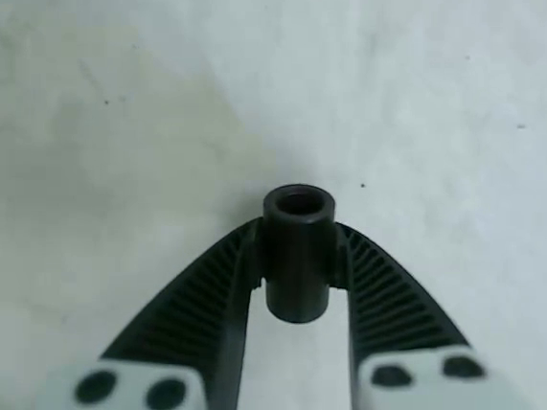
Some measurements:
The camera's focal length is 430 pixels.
Operator: Need the upright black sleeve at 299,257's length. I need it in cm. Roughly is fine.
Robot: approx. 4 cm
Operator: i need the depth for the upright black sleeve at 299,257
I need it in cm. Roughly is fine.
Robot: approx. 12 cm
Operator: Does a 1 cm opening suffice to grasp the upright black sleeve at 299,257 across its width? Return a boolean.
Robot: false
